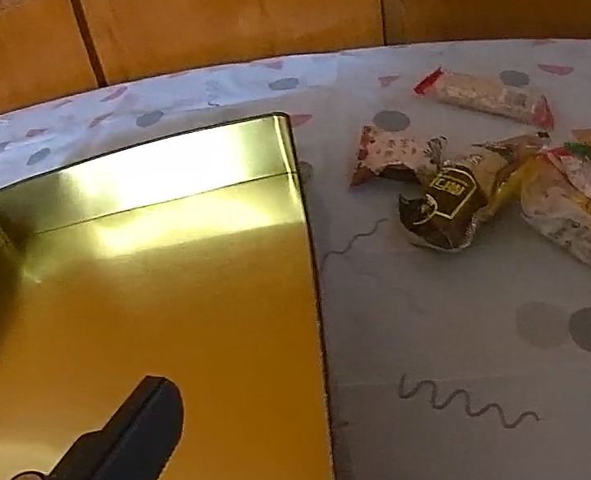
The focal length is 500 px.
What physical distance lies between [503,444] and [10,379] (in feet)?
0.962

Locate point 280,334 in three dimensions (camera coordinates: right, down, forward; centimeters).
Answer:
(-0.9, 5.1, 26.8)

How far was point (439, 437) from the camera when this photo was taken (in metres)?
0.206

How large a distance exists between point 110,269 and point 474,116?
1.025 feet

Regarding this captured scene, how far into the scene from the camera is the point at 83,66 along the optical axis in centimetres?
60.2

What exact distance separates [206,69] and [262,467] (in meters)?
0.460

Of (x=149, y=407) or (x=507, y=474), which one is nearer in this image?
(x=149, y=407)

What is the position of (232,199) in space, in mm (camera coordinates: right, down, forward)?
(-46, -28, 356)

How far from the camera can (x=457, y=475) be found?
0.625 feet

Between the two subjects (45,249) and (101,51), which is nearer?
(45,249)

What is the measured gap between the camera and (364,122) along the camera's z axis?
15.91 inches

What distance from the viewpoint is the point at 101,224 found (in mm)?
372

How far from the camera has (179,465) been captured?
0.224m

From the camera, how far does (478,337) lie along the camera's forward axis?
241 millimetres

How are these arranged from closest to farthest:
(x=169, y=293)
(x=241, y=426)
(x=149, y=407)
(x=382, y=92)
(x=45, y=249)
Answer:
(x=149, y=407) < (x=241, y=426) < (x=169, y=293) < (x=45, y=249) < (x=382, y=92)

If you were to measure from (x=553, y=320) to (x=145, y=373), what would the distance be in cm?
22.7

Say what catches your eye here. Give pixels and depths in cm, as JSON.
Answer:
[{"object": "gold-lined tin", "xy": [124, 315], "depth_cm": 30.0}, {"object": "long bar", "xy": [486, 96], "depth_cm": 38.1}, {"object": "brown chocolate pack", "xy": [444, 199], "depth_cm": 28.1}]

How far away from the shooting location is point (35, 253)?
14.45 inches
